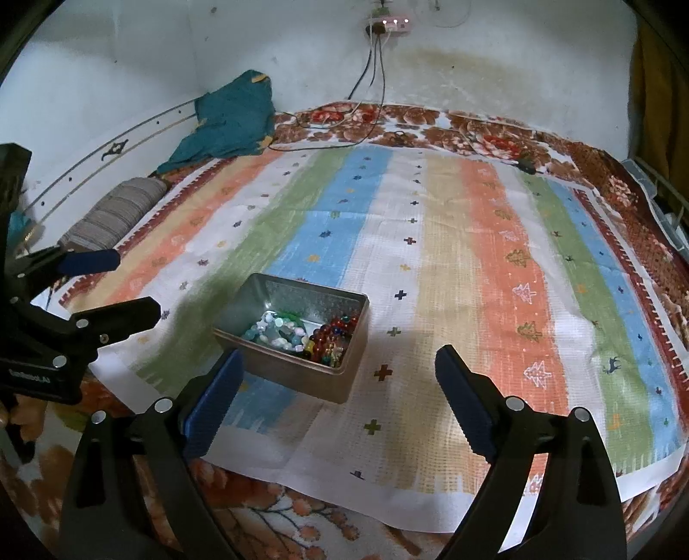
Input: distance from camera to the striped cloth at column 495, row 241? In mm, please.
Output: 397
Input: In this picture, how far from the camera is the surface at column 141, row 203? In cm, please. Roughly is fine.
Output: 59
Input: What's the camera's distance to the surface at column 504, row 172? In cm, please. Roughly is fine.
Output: 60
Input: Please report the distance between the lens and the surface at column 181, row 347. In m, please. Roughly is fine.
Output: 0.29
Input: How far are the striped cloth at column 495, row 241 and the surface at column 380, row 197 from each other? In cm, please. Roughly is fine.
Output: 24
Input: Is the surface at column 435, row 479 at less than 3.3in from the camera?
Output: No.
